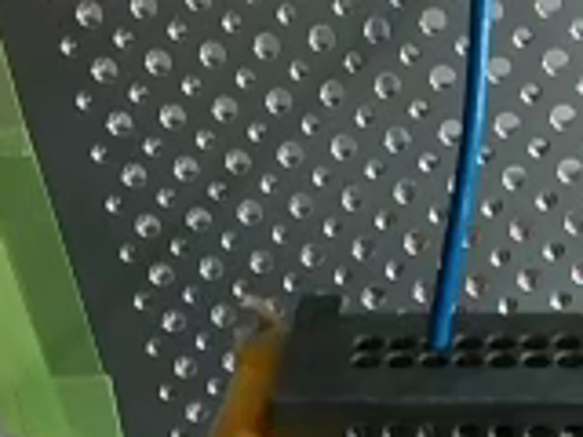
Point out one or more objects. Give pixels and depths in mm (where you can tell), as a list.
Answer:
- grey connector block (468, 365): 120 mm
- blue cable (475, 100)

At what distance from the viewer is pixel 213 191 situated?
0.416 m

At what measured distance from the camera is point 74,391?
45.8 centimetres

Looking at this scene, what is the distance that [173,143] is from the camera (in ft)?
1.352

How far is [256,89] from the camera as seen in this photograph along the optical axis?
398mm

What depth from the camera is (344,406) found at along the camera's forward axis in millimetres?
116

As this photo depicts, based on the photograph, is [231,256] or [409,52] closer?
[409,52]

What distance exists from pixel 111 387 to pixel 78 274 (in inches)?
1.94

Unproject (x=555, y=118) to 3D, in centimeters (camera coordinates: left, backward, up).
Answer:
(-9.3, -38.1, 3.6)

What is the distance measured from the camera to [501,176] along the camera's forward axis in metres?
0.389

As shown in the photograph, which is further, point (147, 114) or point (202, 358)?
point (202, 358)

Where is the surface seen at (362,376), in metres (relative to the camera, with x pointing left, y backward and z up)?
(-0.008, -0.119, -0.017)

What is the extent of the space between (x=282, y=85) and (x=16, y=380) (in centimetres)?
16.8

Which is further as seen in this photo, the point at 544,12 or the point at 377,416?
the point at 544,12

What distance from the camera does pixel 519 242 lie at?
1.300 ft

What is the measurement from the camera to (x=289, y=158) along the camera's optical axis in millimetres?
407

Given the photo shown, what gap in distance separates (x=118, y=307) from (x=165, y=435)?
58mm
